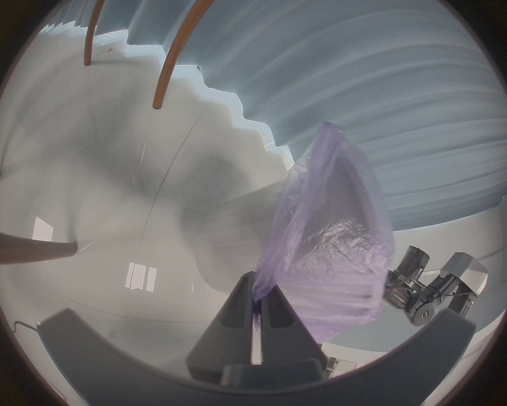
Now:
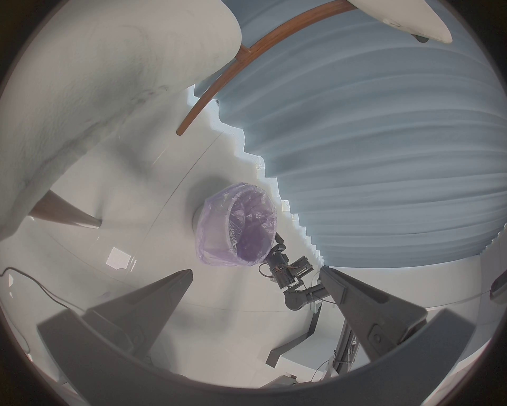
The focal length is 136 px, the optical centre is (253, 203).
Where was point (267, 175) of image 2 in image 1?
[277, 144]
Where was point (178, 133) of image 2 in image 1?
[155, 107]
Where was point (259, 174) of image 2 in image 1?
[267, 144]
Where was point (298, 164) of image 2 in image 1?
[314, 121]
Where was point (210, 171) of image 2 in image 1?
[206, 146]
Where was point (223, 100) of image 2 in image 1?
[205, 62]
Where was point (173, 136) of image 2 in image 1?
[150, 111]
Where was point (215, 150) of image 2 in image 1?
[208, 120]
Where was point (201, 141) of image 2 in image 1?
[187, 112]
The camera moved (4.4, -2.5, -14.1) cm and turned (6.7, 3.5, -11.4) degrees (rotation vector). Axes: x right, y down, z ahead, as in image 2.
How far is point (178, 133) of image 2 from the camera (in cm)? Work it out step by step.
Match in image 1: (155, 107)
Lens distortion: too large to triangulate
Depth by eye ≈ 44.2 cm
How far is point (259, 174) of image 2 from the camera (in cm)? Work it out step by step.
Match in image 1: (267, 144)
Lens distortion: small
Corrected for the turn = (267, 144) rotated by (-6.7, -3.5, 11.4) degrees = (268, 165)
Disparity in x = 268 − 259 = 9 px, too small to triangulate
Depth by eye ≈ 82.1 cm
